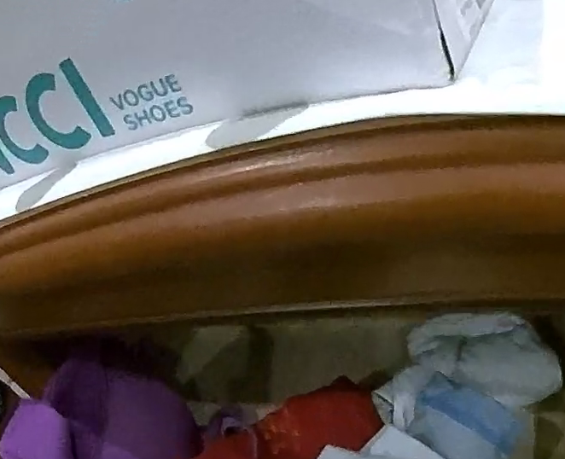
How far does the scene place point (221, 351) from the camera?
1.373ft

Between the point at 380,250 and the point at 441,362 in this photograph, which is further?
the point at 441,362

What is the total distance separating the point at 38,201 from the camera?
19.3cm

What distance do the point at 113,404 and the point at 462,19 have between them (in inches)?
10.64

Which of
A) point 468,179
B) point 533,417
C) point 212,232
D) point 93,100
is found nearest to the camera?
point 468,179

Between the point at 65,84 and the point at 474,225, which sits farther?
the point at 65,84

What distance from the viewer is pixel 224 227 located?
14.9 centimetres

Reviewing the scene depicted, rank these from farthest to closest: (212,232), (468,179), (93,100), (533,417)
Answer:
1. (533,417)
2. (93,100)
3. (212,232)
4. (468,179)

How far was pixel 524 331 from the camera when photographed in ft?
0.929

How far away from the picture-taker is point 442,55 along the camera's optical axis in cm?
13.2

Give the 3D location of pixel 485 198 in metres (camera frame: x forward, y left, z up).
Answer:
(0.117, -0.047, 0.009)

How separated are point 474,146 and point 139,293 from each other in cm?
16.8

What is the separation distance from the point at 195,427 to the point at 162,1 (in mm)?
279

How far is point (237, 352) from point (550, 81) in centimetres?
33.5

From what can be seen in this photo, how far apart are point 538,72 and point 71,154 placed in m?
0.169

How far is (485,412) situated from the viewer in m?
0.245

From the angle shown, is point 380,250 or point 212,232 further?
point 380,250

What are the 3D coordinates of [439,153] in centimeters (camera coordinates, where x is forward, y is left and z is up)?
(12.1, -3.6, 1.9)

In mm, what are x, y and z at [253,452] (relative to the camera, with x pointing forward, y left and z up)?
(275, 19, -122)

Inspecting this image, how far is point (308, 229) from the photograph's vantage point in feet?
0.458

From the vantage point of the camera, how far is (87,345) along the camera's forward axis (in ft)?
1.050

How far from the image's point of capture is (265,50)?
0.483 feet

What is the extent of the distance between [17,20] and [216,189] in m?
0.103
